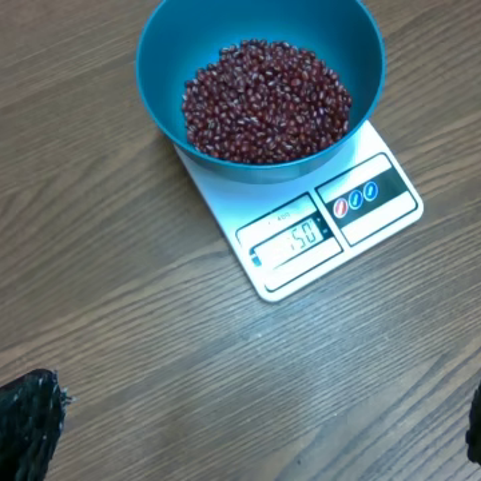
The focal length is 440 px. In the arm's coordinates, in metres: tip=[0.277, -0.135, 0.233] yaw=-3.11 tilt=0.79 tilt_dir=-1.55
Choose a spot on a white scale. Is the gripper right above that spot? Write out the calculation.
White scale: pixel (303, 222)
Where the gripper would land: (270, 392)
Gap right in the picture ≈ 0.025 m
Gap up in the picture ≈ 0.128 m
Picture right, in the arm's axes = (cos(yaw), sin(yaw)) = (cos(-3.11), sin(-3.11)) = (-1.000, -0.032)
Picture up, in the arm's axes = (-sin(yaw), cos(yaw)) = (0.032, -1.000)
Move = gap right · picture right + gap up · picture up = 0.025 · (-1.000, -0.032) + 0.128 · (0.032, -1.000) = (-0.021, -0.129) m
Target = tip + move = (0.277, -0.135) + (-0.021, -0.129) = (0.256, -0.264) m
Length of the move = √((-0.021)² + (-0.129)²) = 0.131 m
Lined up (within 0.02 m)? 0.131 ≥ 0.02, so no
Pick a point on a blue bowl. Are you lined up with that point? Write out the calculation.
Blue bowl: pixel (194, 27)
Where the gripper would land: (270, 392)
Gap right in the picture ≈ -0.062 m
Gap up in the picture ≈ 0.267 m
Picture right, in the arm's axes = (cos(yaw), sin(yaw)) = (cos(-3.11), sin(-3.11)) = (-1.000, -0.032)
Picture up, in the arm's axes = (-sin(yaw), cos(yaw)) = (0.032, -1.000)
Move = gap right · picture right + gap up · picture up = -0.062 · (-1.000, -0.032) + 0.267 · (0.032, -1.000) = (0.071, -0.265) m
Target = tip + move = (0.277, -0.135) + (0.071, -0.265) = (0.348, -0.400) m
Length of the move = √(0.071² + (-0.265)²) = 0.274 m
Lined up (within 0.02 m)? 0.274 ≥ 0.02, so no
